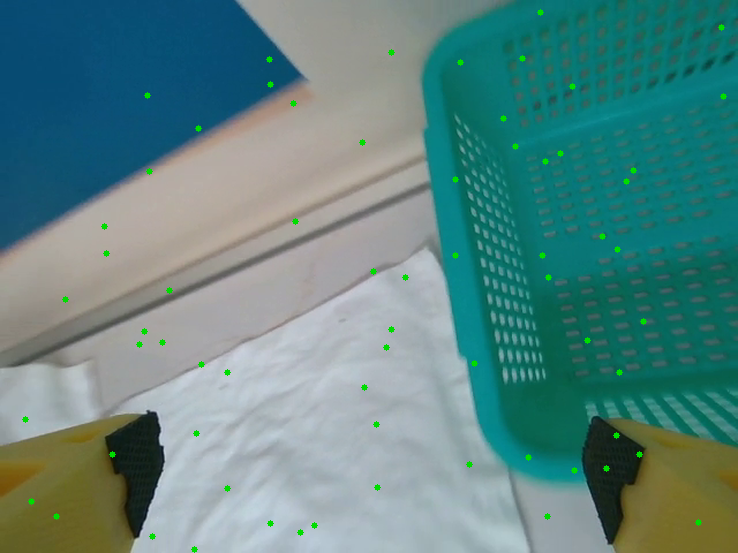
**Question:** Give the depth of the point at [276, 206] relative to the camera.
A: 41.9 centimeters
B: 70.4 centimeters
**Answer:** A

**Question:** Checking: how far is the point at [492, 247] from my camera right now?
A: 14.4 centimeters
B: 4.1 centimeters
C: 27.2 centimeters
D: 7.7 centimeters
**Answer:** C

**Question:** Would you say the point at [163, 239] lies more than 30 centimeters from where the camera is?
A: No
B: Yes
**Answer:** B

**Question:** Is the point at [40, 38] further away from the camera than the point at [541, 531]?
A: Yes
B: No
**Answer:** B

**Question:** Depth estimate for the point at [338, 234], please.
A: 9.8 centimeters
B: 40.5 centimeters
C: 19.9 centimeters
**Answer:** B

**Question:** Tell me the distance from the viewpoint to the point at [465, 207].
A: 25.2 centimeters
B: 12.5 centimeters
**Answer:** A

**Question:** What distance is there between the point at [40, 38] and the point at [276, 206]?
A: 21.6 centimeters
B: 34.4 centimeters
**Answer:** A

